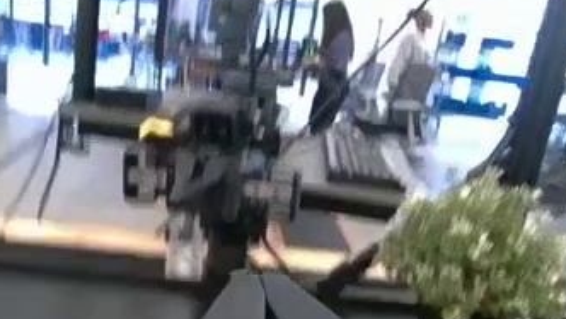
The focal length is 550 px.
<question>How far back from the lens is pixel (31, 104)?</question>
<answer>The estimated depth of pixel (31, 104) from the camera is 492.1 cm.</answer>
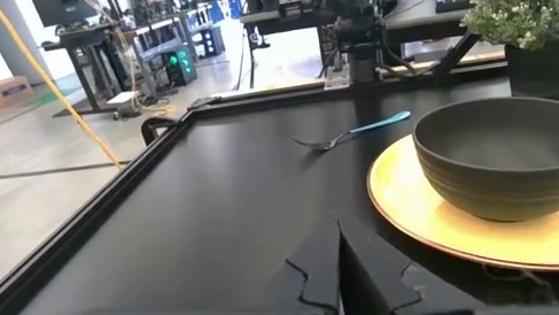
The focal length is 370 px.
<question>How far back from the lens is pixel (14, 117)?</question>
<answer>The estimated depth of pixel (14, 117) from the camera is 543.7 cm.</answer>
